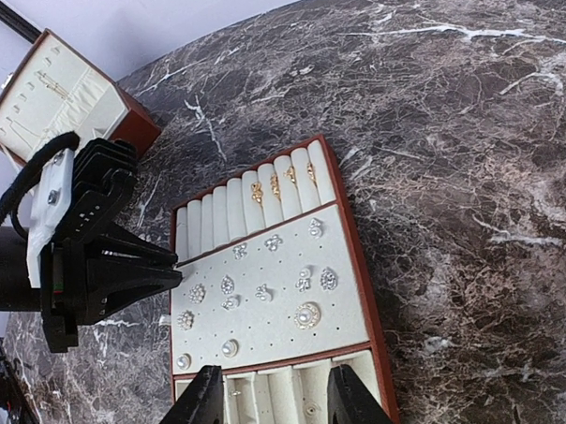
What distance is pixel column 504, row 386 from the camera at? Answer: 12.7 cm
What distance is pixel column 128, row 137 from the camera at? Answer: 38.8 cm
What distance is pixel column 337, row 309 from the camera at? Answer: 17.3 cm
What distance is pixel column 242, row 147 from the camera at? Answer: 31.0 cm
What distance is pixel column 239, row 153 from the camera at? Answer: 30.9 cm
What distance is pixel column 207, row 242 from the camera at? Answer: 24.6 cm
